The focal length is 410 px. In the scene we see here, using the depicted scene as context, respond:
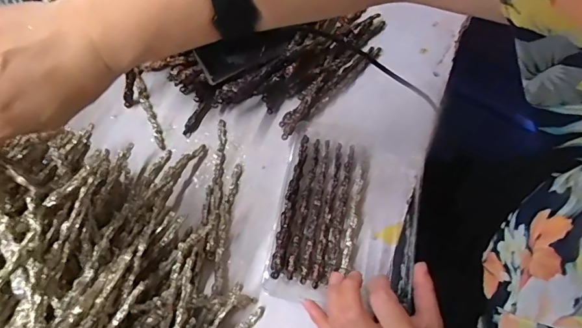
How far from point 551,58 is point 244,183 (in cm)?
30.0

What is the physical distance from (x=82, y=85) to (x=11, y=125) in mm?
48

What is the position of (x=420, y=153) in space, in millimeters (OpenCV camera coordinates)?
(140, -11, 444)

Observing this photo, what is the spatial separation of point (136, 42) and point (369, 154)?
0.897 feet

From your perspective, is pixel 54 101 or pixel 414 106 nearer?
pixel 54 101

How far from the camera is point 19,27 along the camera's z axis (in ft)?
0.834

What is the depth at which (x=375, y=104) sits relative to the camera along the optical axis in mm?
465

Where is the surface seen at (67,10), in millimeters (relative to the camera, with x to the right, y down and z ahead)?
(-139, -96, 256)

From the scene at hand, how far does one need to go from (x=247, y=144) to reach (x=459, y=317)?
0.357m

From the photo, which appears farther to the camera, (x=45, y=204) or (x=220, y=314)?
(x=220, y=314)

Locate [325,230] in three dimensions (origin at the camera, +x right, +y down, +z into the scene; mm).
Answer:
(35, 67, 418)

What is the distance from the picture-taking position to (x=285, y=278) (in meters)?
0.396

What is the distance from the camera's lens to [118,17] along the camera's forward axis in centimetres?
25.3

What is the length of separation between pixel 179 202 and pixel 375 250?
0.696 feet

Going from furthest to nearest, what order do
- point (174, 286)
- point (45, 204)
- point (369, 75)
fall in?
point (369, 75) → point (174, 286) → point (45, 204)

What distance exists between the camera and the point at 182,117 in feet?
1.565

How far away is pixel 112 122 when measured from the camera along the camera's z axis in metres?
0.484

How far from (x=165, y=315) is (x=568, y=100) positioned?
13.92 inches

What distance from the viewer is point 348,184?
17.28 inches

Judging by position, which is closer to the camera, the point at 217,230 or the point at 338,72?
the point at 217,230

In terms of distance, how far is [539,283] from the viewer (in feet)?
1.012

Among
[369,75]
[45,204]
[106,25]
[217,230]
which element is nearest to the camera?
[106,25]

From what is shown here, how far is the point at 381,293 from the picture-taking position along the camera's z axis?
34.6 cm
